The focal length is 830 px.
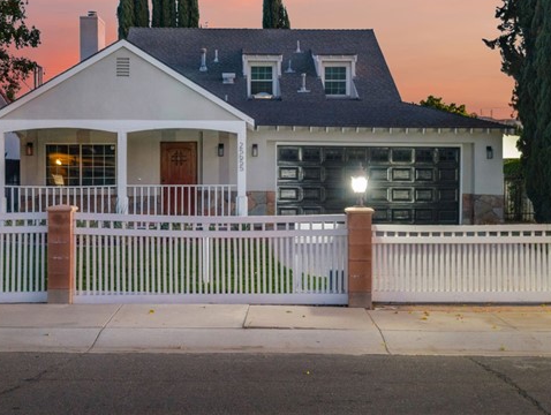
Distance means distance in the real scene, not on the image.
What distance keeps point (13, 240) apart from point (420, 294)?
18.3 ft

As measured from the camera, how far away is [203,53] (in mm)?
25738

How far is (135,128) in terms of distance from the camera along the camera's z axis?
62.1 feet

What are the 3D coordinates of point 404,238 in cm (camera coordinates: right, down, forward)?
(174, 40, 1130)

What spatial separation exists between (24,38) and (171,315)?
17.1 metres

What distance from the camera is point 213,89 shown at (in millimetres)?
24121

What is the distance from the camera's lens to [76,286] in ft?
37.4

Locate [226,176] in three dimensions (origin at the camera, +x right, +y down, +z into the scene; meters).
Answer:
(-1.31, -0.83, 22.05)

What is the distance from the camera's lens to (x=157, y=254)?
448 inches

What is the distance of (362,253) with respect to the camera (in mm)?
11082

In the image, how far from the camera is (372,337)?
9.67 metres

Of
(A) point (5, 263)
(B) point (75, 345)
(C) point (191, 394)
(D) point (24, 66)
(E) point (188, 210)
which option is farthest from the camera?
(D) point (24, 66)

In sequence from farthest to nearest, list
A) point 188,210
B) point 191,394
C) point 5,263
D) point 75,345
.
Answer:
point 188,210
point 5,263
point 75,345
point 191,394

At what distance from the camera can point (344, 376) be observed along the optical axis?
8099 millimetres

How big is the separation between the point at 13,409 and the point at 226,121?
13.0 metres

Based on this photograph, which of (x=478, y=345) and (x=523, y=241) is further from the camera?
(x=523, y=241)

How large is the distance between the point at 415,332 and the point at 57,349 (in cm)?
410

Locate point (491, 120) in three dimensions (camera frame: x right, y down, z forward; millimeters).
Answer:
(5884, -2382, 22484)

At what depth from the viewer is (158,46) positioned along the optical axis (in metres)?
26.1

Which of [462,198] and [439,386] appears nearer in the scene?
[439,386]

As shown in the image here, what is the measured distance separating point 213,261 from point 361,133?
11223mm

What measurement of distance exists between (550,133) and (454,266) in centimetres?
1013

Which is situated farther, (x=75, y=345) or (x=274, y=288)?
(x=274, y=288)
